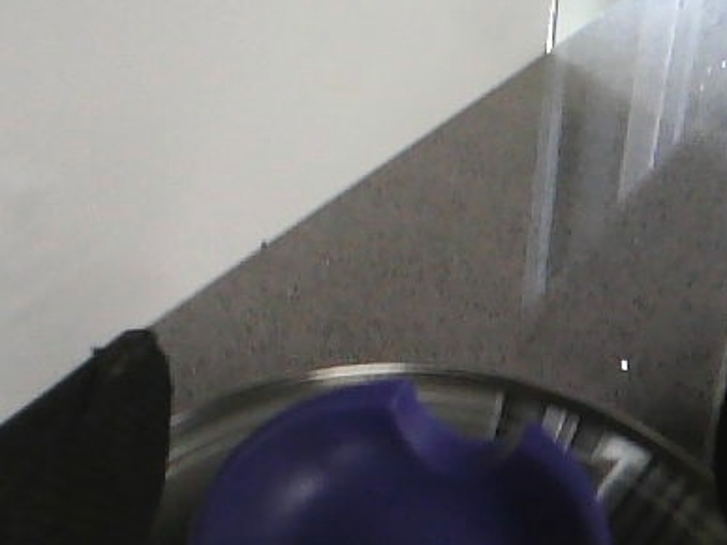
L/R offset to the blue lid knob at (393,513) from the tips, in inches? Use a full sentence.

The side offset from the fingertips to the blue lid knob at (393,513) works out to 0.4 in to the left.

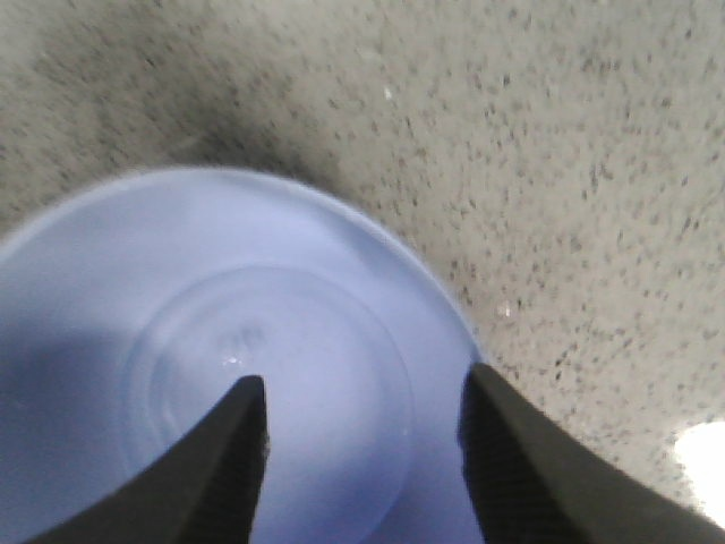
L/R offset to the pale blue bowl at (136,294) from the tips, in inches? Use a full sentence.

The side offset from the fingertips to the pale blue bowl at (136,294) works out to 3.0 in to the left.

